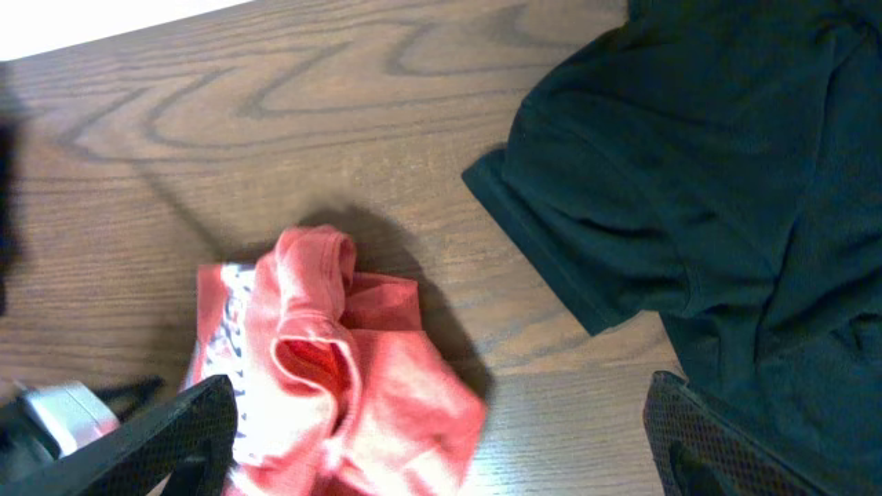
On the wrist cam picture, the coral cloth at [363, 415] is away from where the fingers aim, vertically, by 15.0 cm down.
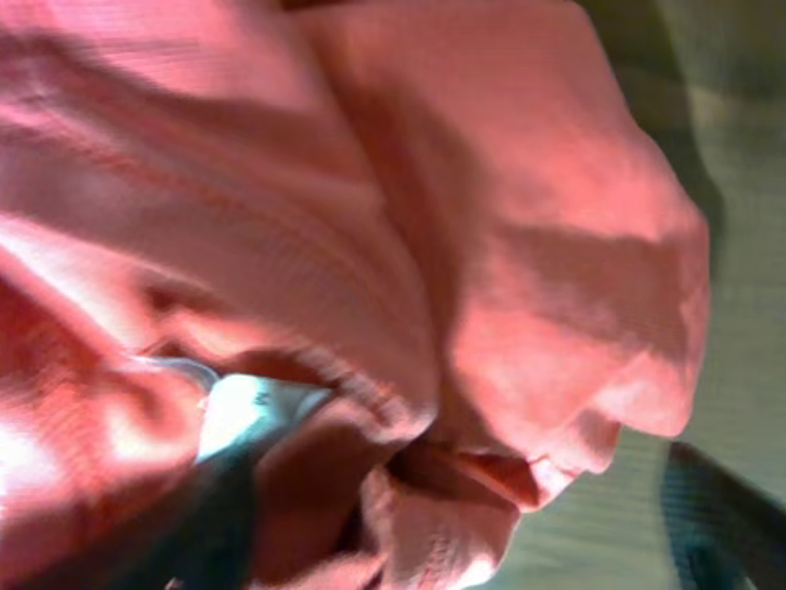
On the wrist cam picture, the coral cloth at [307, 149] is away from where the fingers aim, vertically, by 5.2 cm up.
